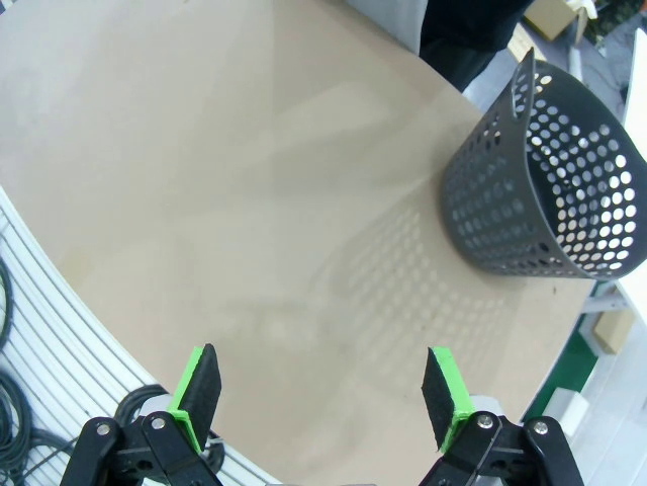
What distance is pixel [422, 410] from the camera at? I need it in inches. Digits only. 16.9
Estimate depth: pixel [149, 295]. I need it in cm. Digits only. 39.0
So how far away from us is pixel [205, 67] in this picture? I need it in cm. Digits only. 44.9
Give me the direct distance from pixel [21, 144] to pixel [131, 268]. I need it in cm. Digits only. 27.5
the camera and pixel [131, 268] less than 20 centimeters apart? nope
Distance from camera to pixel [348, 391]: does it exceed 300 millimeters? yep
